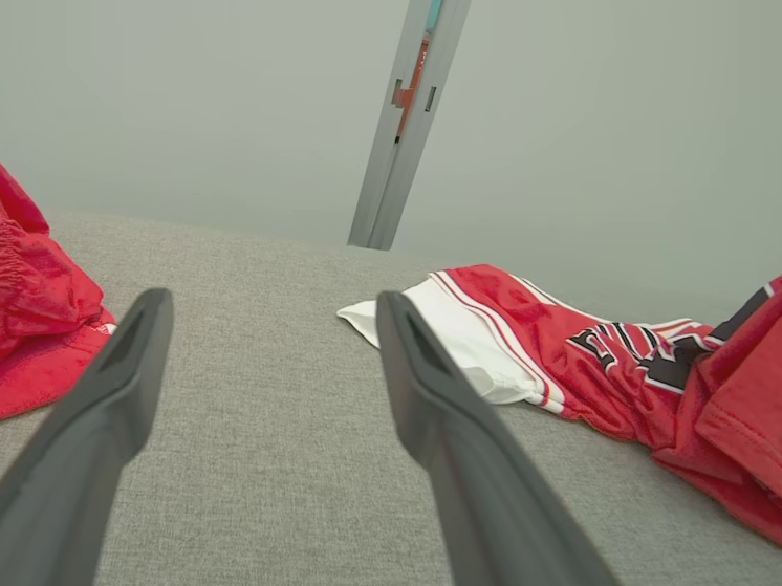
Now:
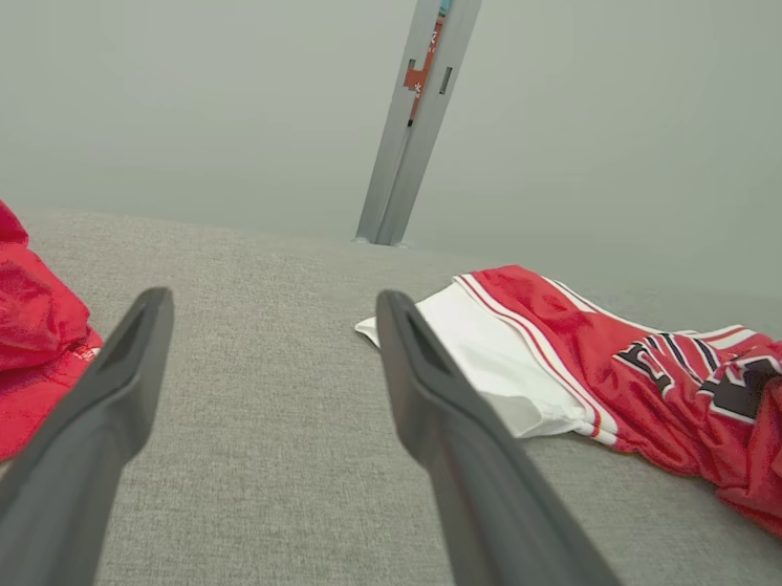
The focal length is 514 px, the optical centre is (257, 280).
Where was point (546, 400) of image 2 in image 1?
[500, 372]
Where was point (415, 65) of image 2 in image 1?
[402, 84]
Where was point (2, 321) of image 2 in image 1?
[33, 292]
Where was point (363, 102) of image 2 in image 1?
[353, 117]
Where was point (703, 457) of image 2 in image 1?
[639, 423]
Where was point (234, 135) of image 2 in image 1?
[232, 147]
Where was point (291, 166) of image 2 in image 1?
[286, 176]
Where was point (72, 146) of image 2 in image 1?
[81, 155]
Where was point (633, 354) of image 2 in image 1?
[583, 338]
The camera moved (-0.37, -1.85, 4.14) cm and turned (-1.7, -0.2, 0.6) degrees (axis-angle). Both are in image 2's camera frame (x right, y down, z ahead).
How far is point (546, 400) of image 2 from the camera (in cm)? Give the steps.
In image 1: (500, 372)
Lens distortion: small
With the camera's turn undone = (500, 372) rotated by (1.7, 0.2, -0.6) degrees = (502, 354)
Disparity in y = 354 − 400 = -46 px
Pixels from centre = 354 − 280 = 74 px
Depth = (focal length × move down − pixels from centre × move ahead) ÷ disparity = (514 × (-1.85) − 74 × 4.14) ÷ (-46) = (-950.9 − 306.36) ÷ (-46) = -1257.26 ÷ (-46) = 27.3 cm
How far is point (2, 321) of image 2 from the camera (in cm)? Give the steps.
In image 1: (33, 292)
Lens distortion: small
With the camera's turn undone = (33, 292) rotated by (1.7, 0.2, -0.6) degrees = (35, 279)
Disparity in y = 279 − 321 = -42 px
Pixels from centre = 279 − 280 = -1 px
Depth = (focal length × move down − pixels from centre × move ahead) ÷ disparity = (514 × (-1.85) − (-1) × 4.14) ÷ (-42) = (-950.9 − (-4.14)) ÷ (-42) = -946.76 ÷ (-42) = 22.5 cm
